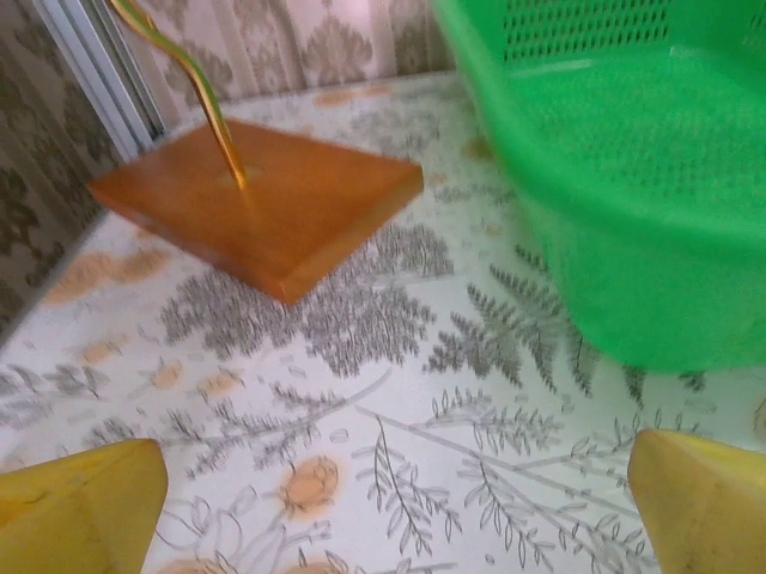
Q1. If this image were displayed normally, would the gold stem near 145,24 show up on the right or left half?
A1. left

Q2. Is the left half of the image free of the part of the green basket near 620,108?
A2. yes

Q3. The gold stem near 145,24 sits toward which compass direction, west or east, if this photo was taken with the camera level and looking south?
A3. east

